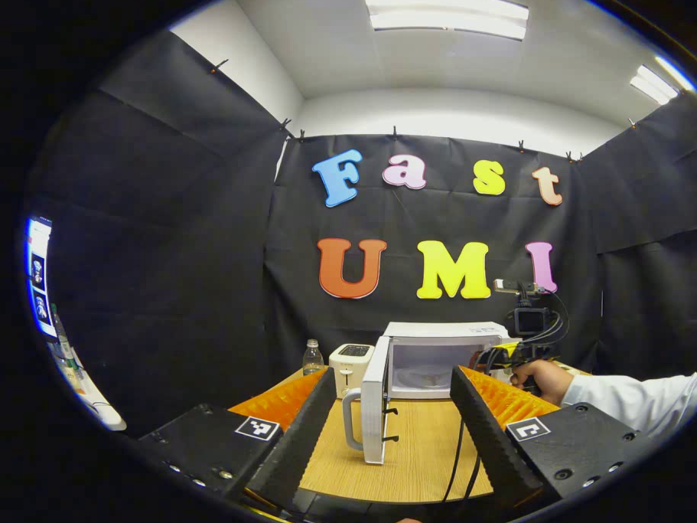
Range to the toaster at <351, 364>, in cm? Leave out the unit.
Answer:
61.7
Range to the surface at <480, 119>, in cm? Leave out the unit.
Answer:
128.1
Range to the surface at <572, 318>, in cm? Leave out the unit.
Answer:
78.9
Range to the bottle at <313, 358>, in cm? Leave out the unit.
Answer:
60.0
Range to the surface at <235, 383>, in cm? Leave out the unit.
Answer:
82.5
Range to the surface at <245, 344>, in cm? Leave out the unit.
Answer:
91.9
